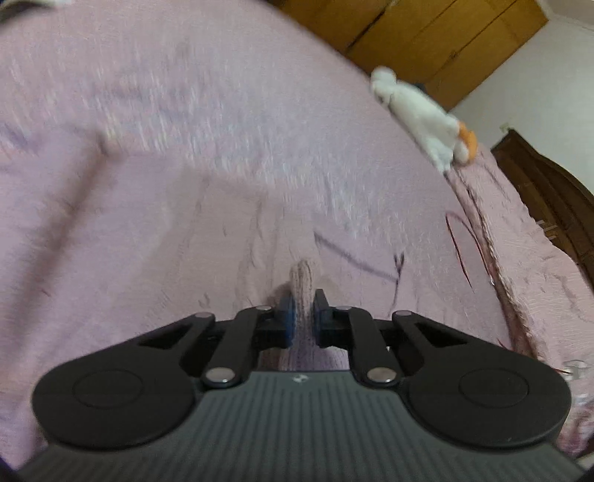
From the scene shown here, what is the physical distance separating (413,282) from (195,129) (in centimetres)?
31.3

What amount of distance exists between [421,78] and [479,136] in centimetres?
85.2

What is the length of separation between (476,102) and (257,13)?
2517 millimetres

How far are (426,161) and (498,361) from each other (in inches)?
35.04

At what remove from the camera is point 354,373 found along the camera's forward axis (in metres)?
0.062

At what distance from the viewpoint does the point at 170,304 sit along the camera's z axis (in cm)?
14.6

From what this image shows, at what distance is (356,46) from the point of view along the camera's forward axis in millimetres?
2146

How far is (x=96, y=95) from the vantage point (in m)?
0.177

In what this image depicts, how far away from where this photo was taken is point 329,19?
197.7cm

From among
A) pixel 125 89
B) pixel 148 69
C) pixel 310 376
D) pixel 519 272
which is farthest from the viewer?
pixel 519 272

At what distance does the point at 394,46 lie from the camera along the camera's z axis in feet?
6.887

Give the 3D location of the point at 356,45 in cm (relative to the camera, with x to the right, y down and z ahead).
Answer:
(51.0, -174.5, 213.6)

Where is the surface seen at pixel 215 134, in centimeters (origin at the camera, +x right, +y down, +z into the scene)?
(-8.5, -9.5, 25.2)

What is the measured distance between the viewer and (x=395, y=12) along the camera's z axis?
1.839 meters

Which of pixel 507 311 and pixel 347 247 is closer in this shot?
pixel 347 247

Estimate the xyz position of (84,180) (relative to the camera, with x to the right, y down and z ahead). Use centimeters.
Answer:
(-14.6, -3.5, 14.2)

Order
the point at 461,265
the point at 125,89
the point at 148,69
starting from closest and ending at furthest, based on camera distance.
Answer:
the point at 125,89, the point at 148,69, the point at 461,265

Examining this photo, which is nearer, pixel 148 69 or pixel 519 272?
pixel 148 69

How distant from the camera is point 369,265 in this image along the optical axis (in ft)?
0.971

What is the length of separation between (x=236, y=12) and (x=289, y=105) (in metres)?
0.514

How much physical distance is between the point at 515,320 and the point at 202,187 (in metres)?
0.789

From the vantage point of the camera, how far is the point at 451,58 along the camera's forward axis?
2.098m

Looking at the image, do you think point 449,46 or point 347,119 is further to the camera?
point 449,46
